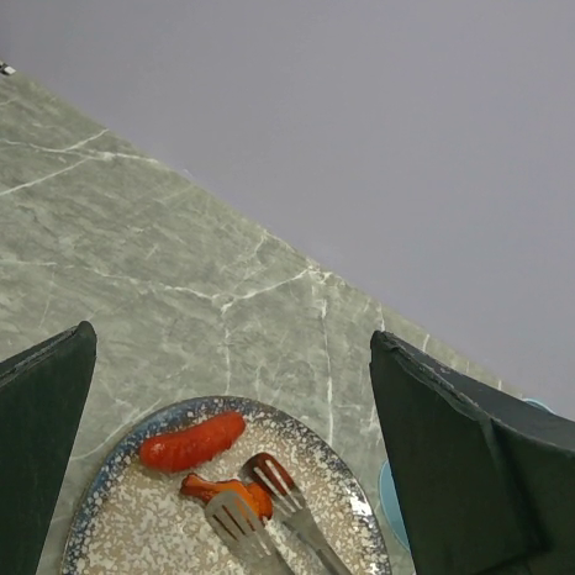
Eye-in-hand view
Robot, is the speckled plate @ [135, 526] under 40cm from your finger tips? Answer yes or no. Yes
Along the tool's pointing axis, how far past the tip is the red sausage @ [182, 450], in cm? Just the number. 4.7
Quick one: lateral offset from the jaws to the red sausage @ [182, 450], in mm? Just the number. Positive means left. 44
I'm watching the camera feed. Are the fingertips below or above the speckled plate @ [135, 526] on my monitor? Above
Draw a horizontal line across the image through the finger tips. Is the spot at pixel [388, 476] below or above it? Below
